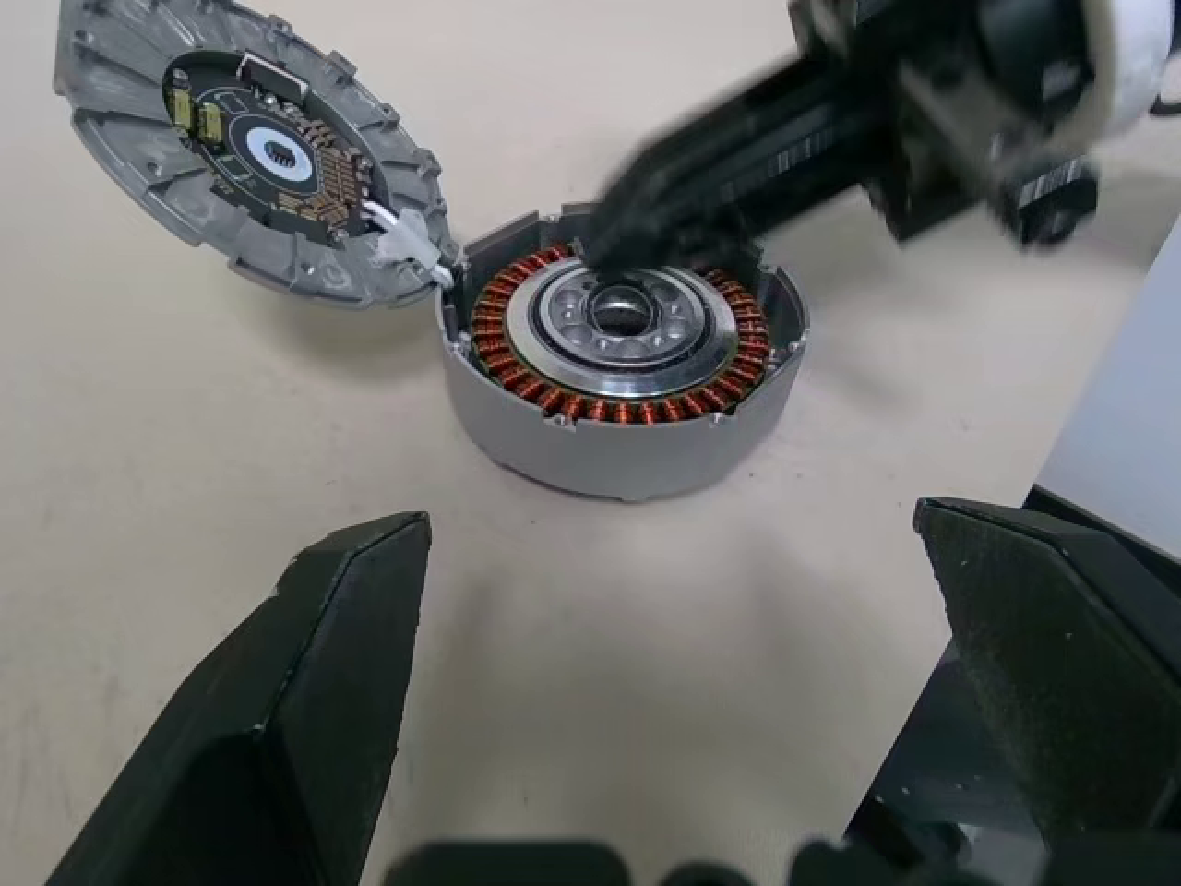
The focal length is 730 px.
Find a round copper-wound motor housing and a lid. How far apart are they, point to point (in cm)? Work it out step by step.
Round copper-wound motor housing: pixel (630, 388), depth ≈ 16.6 cm
Lid: pixel (248, 137), depth ≈ 16.3 cm
Difference across the image ≈ 10.3 cm
Depth difference = 16.6 − 16.3 = 0.3 cm
Straight-line distance = √(difference across the image² + depth difference²) = √(10.3² + 0.3²) = 10.3 cm
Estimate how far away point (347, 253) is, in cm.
16.2
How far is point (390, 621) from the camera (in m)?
0.09
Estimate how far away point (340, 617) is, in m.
0.07
